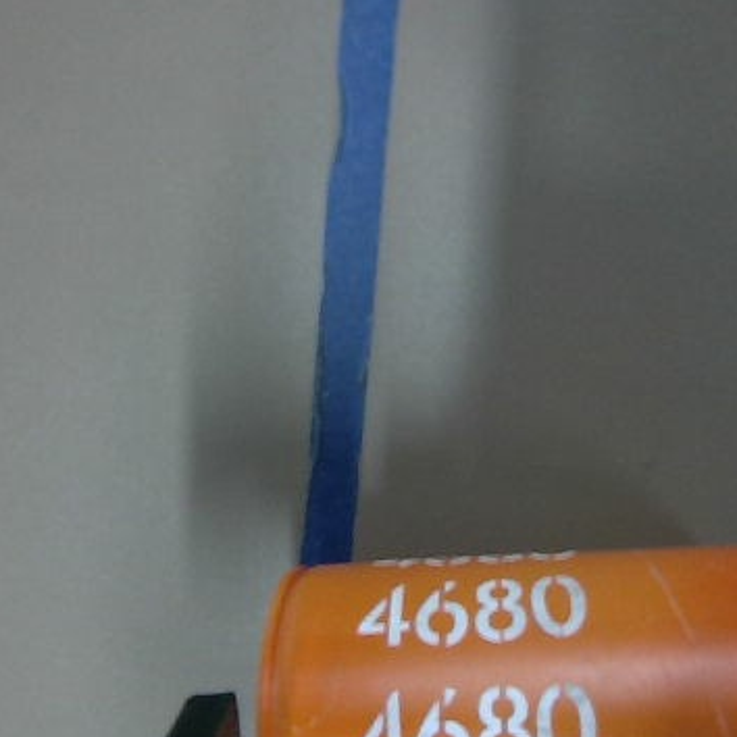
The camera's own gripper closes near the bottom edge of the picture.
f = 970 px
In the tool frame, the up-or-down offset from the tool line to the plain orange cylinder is 1.1 centimetres up.
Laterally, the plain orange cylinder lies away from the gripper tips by 0.2 centimetres left.
